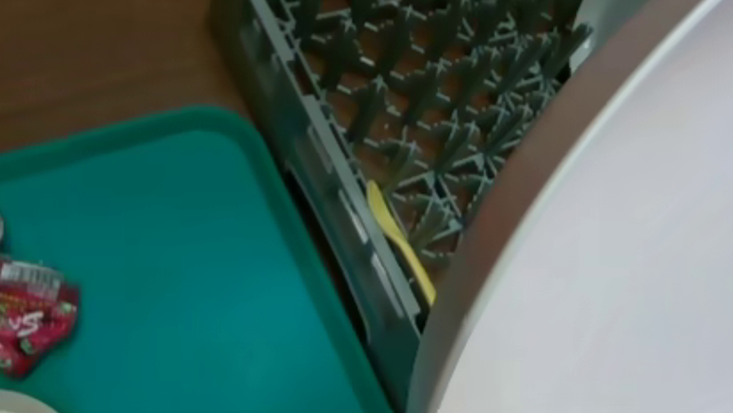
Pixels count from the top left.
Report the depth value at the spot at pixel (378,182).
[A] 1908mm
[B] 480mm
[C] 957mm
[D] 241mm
B

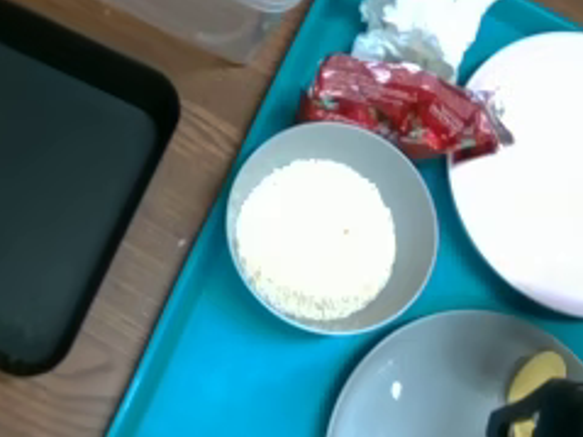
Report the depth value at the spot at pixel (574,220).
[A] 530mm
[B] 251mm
A

